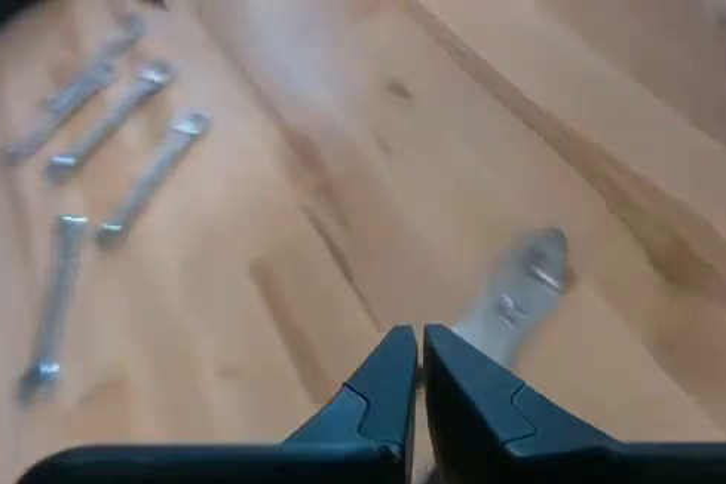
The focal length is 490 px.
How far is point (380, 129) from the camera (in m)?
0.28
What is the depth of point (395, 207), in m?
0.26
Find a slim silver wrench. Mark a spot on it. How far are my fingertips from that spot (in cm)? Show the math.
Where the fingertips would meet: at (436, 345), depth ≈ 10.9 cm
Slim silver wrench: at (192, 123), depth ≈ 32.7 cm
Forward = object depth - fingertip depth = 32.7 - 10.9 = 21.8 cm
Right of the fingertips ≈ -14.4 cm
Down from the fingertips ≈ -11.3 cm
Distance = √(forward² + right² + down²) = √(21.8² + (-14.4)² + (-11.3)²) = 28.5 cm
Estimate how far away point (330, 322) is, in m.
0.24
